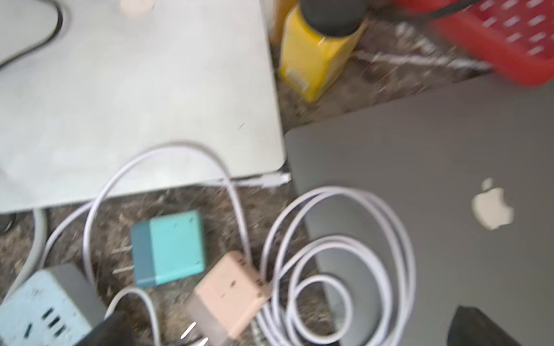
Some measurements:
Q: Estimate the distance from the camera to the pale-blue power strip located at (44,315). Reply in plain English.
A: I'd estimate 216 mm.
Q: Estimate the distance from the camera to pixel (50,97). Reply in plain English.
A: I'd estimate 255 mm.
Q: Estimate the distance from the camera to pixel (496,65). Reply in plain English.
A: I'd estimate 287 mm.
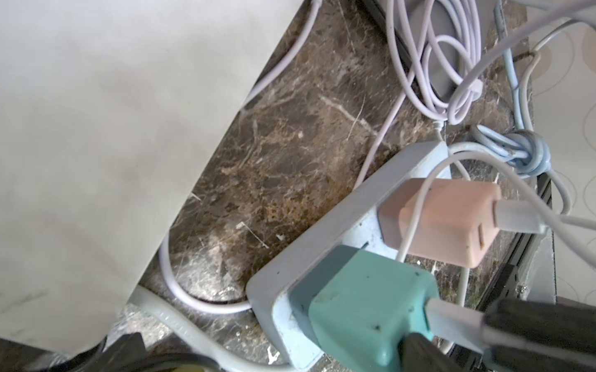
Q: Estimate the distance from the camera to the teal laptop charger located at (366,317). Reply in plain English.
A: I'd estimate 101 mm.
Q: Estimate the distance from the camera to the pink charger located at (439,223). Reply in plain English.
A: I'd estimate 142 mm.
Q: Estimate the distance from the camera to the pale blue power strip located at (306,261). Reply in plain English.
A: I'd estimate 135 mm.
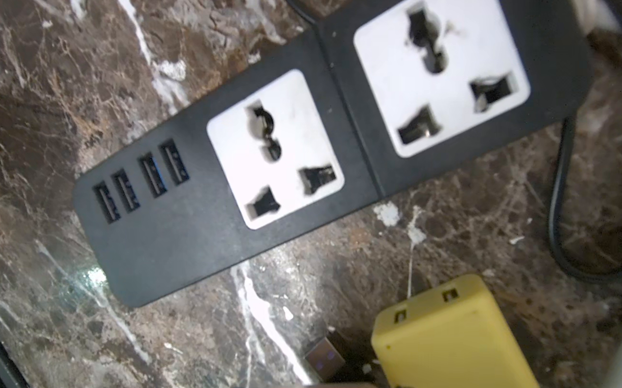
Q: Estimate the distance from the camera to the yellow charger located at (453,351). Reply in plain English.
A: I'd estimate 91 mm.
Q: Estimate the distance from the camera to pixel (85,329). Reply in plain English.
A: I'd estimate 165 mm.
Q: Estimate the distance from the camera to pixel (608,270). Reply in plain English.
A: I'd estimate 101 mm.
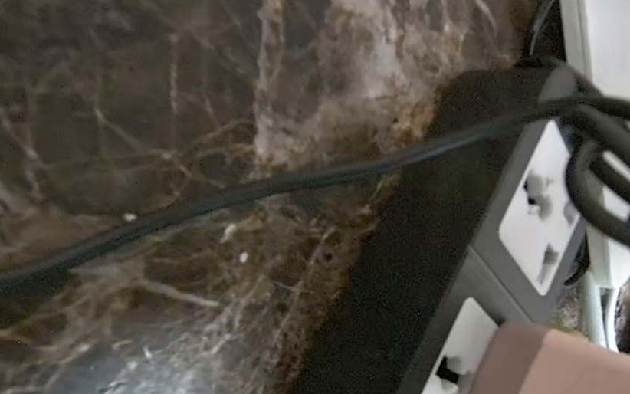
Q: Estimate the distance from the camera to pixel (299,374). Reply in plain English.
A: I'd estimate 128 mm.
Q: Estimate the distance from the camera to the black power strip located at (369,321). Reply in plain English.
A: I'd estimate 122 mm.
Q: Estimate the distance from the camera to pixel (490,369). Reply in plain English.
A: I'd estimate 117 mm.
